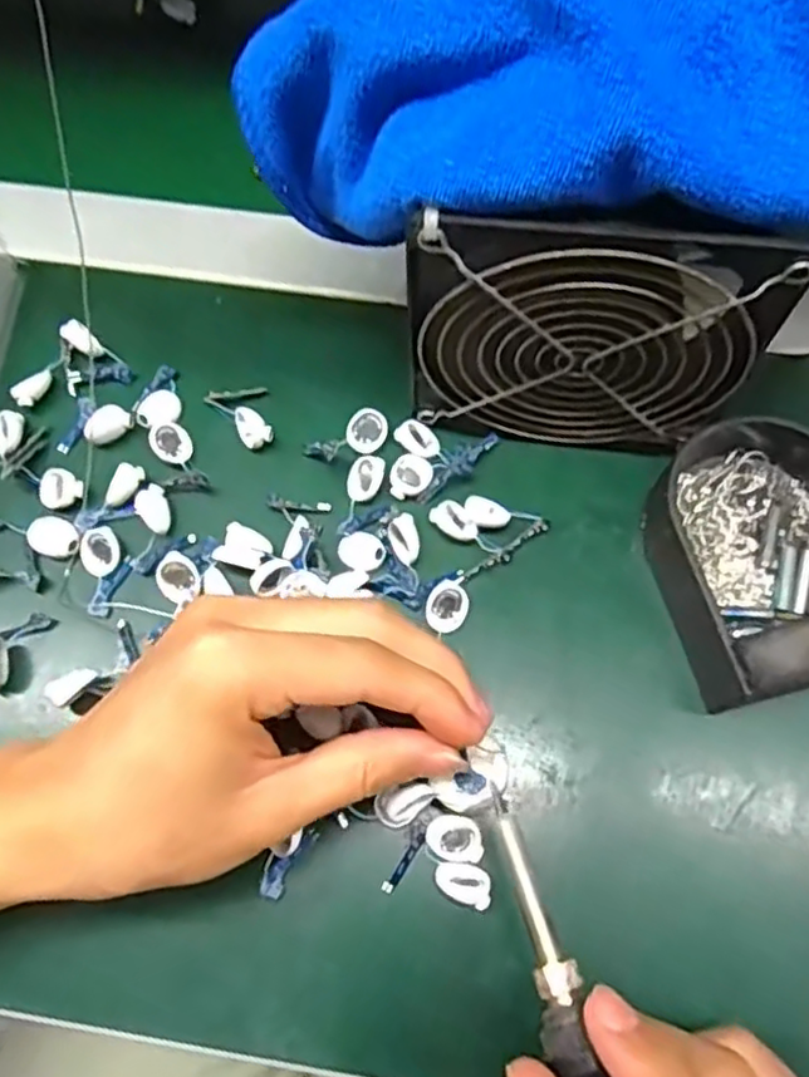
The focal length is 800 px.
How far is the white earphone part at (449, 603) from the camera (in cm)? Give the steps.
Endpoints: (447, 578), (447, 635)
Physical span ≈ 2.2 cm
Span in the image = 635 − 578 = 57 px
Distance = focal length × physical span ÷ span in the image = 800 × 2.2 ÷ 57 = 30.9 cm
